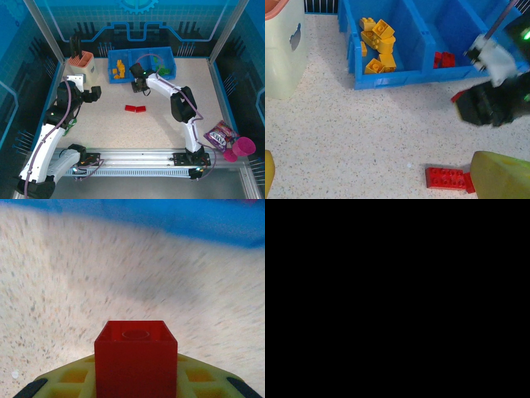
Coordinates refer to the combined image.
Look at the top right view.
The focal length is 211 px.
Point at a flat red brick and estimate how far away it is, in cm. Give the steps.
Pixel: (445, 178)
Edges: (426, 177), (464, 179)
Size in the image = √((464 − 426)² + (179 − 177)²) = 38 px
Actual size ≈ 6.7 cm
Distance from the camera = focal length × actual size / size in the image = 211 × 6.7 / 38 = 37.2 cm
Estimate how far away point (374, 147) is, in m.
0.392
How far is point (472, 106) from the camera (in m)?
0.329
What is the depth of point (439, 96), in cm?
48.6
